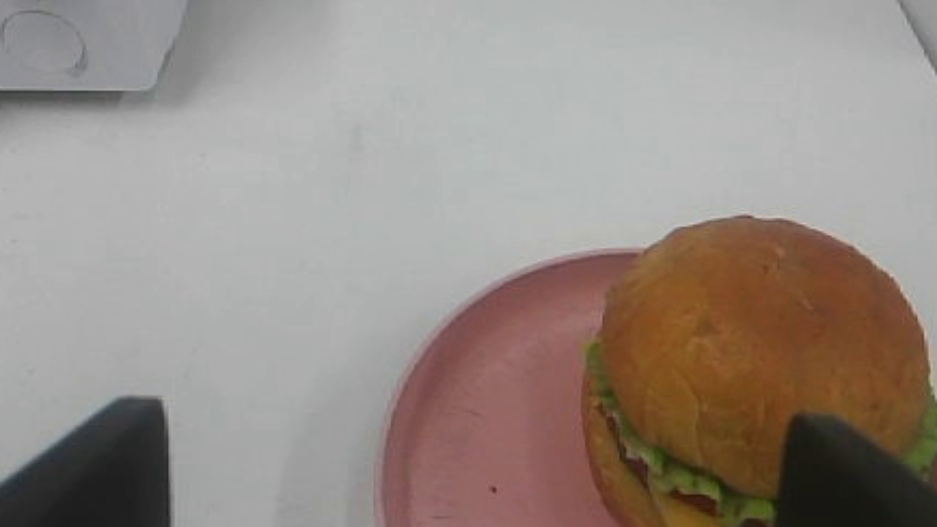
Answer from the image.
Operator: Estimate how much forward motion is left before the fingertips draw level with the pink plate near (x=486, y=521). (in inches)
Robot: Depth-wise, along the approach, the pink plate near (x=486, y=521) lies in front of the fingers by 8.2 in.
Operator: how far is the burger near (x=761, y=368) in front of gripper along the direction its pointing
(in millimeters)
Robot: Only counting the approach direction, the burger near (x=761, y=368) is forward of the fingertip plane by 173 mm.
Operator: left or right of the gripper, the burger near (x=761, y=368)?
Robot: Relative to the gripper, the burger near (x=761, y=368) is on the right.
